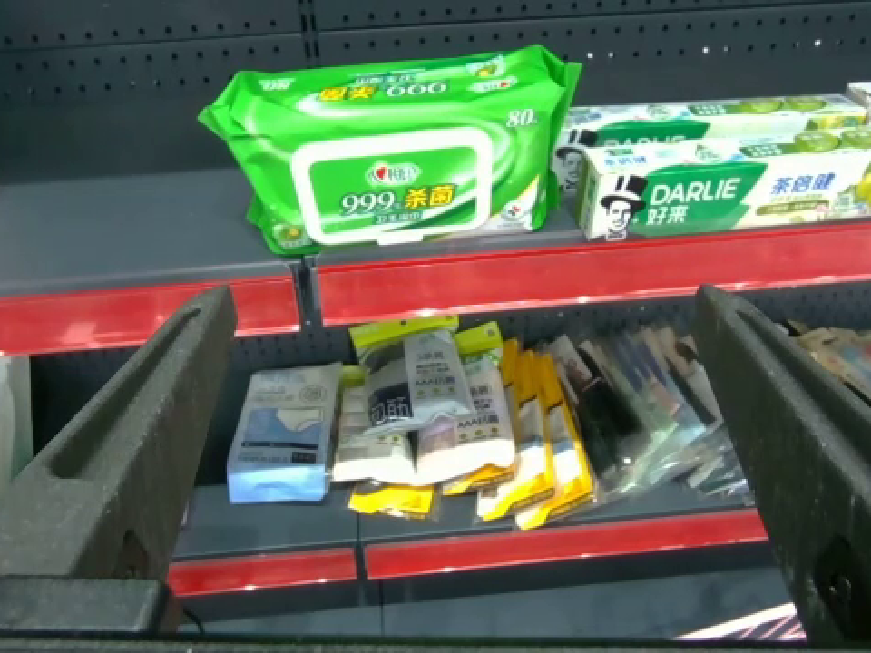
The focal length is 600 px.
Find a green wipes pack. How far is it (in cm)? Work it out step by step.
Pixel: (389, 151)
Edges: (242, 165), (553, 139)
Span in pixels = sqrt((553 - 242)^2 + (165 - 139)^2) = 312 px
Real span: about 17.9 cm
Depth = focal length * real span / span in pixels = 600 * 17.9 / 312 = 34.4 cm
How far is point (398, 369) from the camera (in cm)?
75.0
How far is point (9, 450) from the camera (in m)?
0.716
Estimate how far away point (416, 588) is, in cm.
93.5
